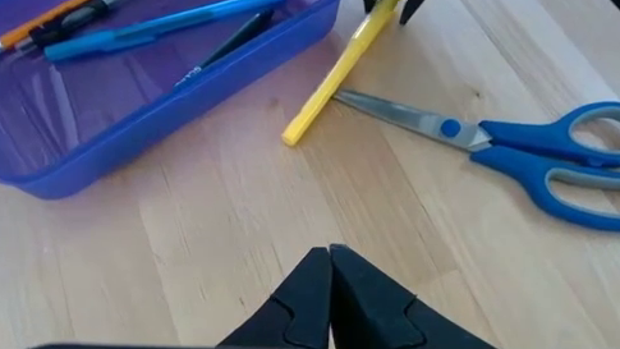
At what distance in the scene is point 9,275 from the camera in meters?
0.20

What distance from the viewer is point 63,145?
224 mm

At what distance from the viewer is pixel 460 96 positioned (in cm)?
25.1

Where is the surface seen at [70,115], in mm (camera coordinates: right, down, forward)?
(-139, -34, 231)

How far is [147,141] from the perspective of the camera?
0.690 feet

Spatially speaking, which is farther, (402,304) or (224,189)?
(224,189)

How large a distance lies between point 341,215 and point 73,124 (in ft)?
0.53

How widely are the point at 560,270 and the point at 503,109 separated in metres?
0.09

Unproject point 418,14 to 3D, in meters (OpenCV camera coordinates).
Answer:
(0.069, -0.102, 0.275)

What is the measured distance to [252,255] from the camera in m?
0.21

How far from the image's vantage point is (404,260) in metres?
0.21

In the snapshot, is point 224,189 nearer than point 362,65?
Yes

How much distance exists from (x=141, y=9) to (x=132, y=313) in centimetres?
18.7

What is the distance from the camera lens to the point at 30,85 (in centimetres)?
23.6

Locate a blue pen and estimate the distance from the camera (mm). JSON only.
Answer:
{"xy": [166, 24], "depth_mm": 253}

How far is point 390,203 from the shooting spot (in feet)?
0.74

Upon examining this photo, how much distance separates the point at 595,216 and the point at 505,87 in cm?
8.7
